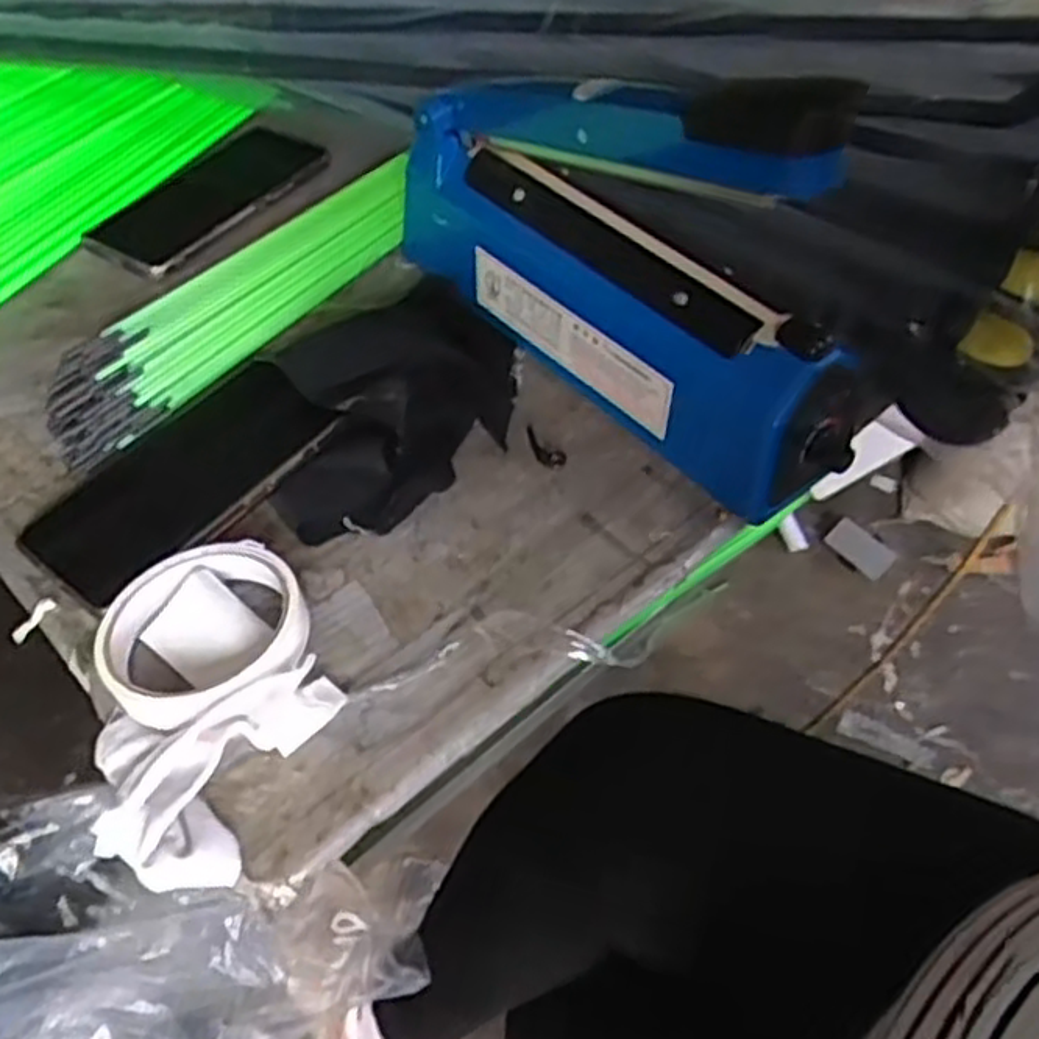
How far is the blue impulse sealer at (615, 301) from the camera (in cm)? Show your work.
Edge pixels: (406, 177), (843, 177)
True size ≈ 21.9 cm
Size in the image = 843 - 406 = 437 px
Focal length ≈ 960 px
Depth = focal length * true size / size in the image = 960 * 21.9 / 437 = 48.1 cm
